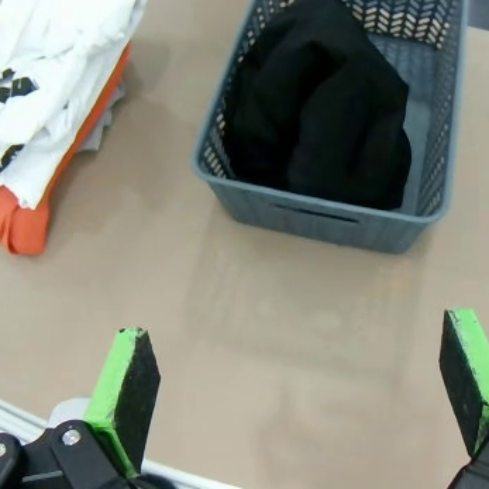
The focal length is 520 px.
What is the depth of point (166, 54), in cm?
62.8
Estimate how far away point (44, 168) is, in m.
0.501
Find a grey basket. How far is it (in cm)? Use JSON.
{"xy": [410, 4], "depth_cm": 57.2}
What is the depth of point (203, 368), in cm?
48.3
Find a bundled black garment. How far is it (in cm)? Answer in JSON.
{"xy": [316, 102], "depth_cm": 41.9}
